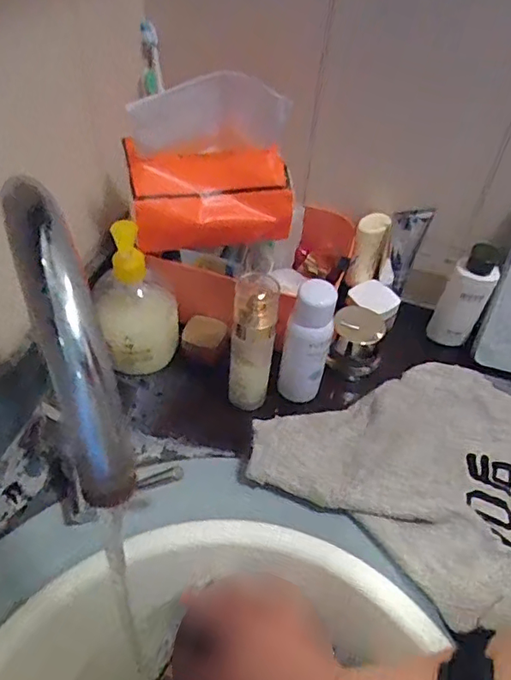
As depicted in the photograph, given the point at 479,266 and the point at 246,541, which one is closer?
the point at 246,541

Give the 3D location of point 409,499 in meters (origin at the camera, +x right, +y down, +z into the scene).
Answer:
(0.133, 0.138, 0.470)

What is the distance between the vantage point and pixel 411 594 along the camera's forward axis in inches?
16.87

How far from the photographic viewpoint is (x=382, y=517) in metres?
0.467

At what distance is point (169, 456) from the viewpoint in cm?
52.7

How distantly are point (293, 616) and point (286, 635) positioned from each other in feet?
0.050

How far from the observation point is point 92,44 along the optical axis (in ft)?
1.679

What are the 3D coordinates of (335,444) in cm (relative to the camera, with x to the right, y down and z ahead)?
(7.5, 9.8, 51.1)

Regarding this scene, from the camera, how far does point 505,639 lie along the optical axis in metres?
0.319

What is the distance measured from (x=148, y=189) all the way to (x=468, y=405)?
392 millimetres

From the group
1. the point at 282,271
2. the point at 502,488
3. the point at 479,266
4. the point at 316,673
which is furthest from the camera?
the point at 282,271

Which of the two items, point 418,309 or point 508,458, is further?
point 418,309

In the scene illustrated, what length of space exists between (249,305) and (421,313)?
318 mm

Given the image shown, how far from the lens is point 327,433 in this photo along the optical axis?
52.1 cm

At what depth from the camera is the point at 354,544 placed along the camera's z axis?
18.16 inches

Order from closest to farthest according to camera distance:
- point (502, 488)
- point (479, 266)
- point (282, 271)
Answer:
point (502, 488) → point (479, 266) → point (282, 271)

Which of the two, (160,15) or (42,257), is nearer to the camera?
(42,257)

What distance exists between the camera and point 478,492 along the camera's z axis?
510 millimetres

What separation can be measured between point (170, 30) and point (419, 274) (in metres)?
0.415

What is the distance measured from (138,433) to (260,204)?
0.828 feet

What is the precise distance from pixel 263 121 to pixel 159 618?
45.3 centimetres

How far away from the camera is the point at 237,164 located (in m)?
0.526

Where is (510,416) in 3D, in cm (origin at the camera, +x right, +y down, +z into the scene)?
(26.7, 8.0, 57.0)
